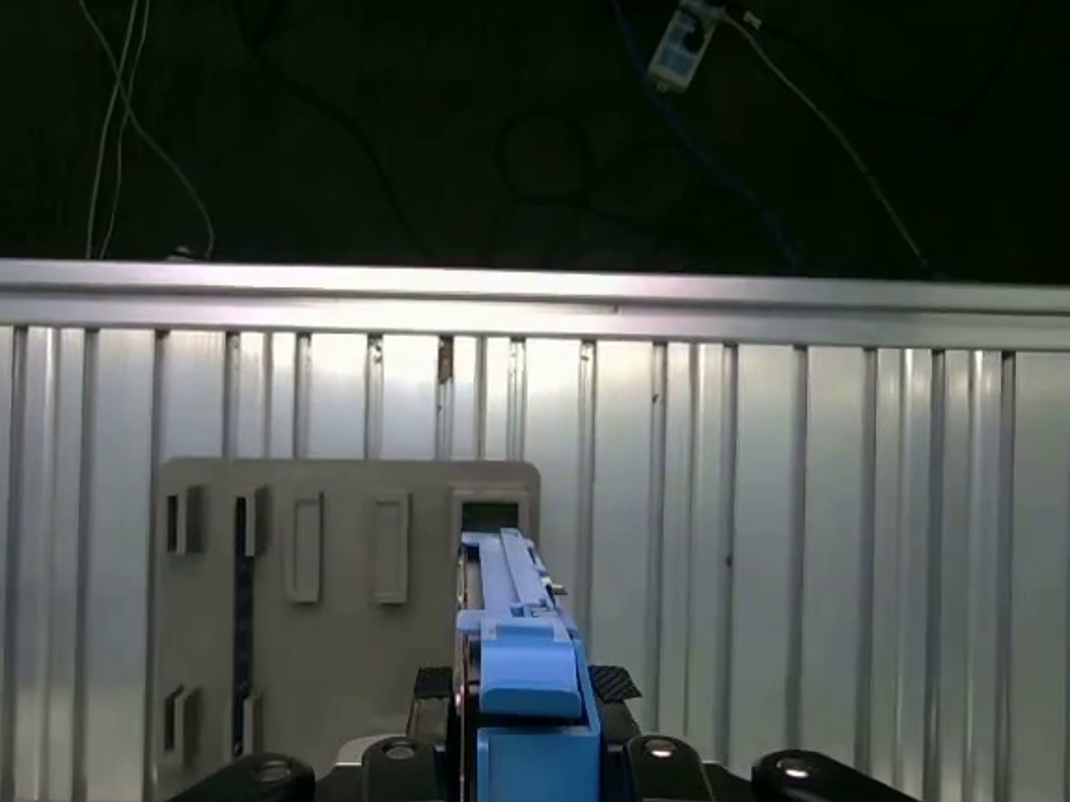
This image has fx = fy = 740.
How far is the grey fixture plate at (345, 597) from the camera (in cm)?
40.2
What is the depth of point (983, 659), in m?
0.410
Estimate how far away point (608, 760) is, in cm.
12.3
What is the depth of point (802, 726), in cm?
40.8
